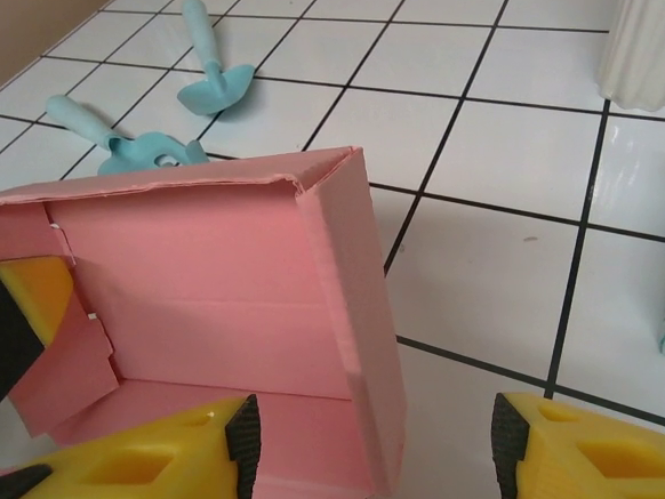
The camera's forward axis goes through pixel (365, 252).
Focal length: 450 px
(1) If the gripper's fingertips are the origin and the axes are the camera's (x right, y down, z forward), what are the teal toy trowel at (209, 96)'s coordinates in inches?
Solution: (-5.5, -6.8, 12.1)
